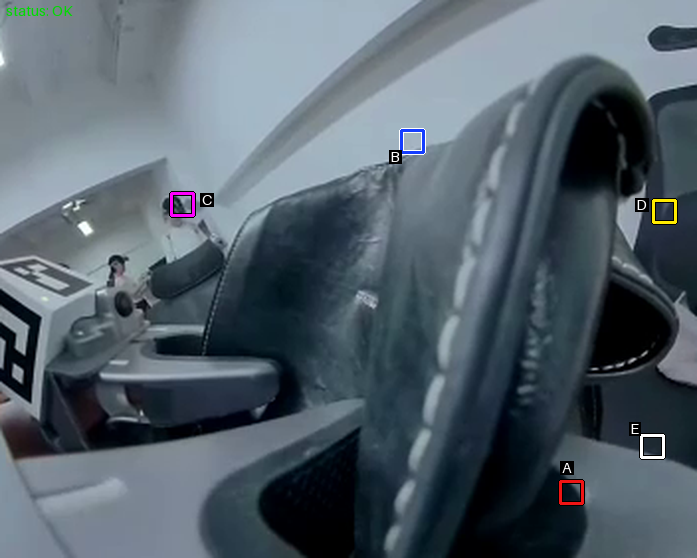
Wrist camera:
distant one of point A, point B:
point B
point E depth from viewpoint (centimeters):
29.1
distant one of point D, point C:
point C
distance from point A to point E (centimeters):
53.2
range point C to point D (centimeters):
326.8
